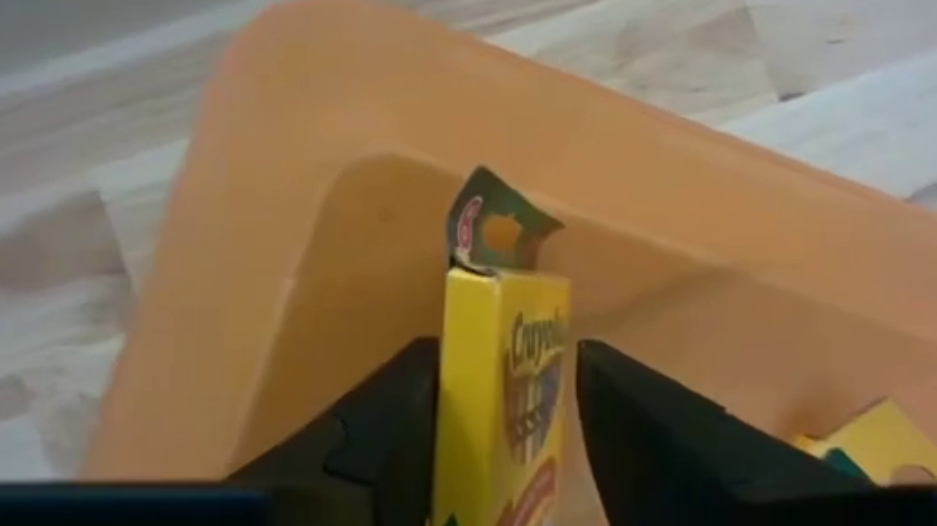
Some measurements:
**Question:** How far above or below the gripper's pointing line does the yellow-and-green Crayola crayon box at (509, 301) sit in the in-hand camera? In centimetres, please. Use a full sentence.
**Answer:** The gripper's vertical error to the yellow-and-green Crayola crayon box at (509, 301), expressed in its own frame, is 1.8 cm up.

